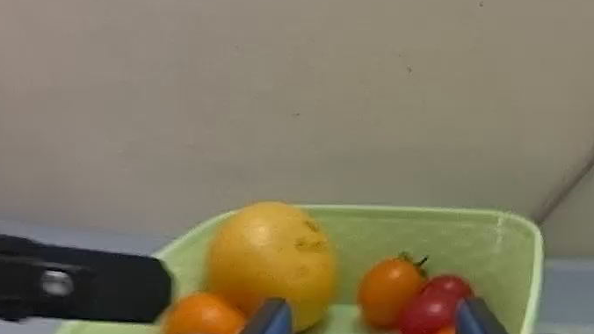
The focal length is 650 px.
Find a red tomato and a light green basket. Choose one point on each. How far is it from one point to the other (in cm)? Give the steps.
Red tomato: at (431, 309), depth ≈ 28.2 cm
Light green basket: at (495, 250), depth ≈ 31.1 cm
Difference in the image plane ≈ 4.0 cm
Depth difference = 31.1 − 28.2 = 2.9 cm
Distance = √(difference in the image plane² + depth difference²) = √(4.0² + 2.9²) = 4.9 cm
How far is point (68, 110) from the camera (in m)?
0.45
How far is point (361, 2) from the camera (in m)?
0.37
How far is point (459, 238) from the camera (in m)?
0.32
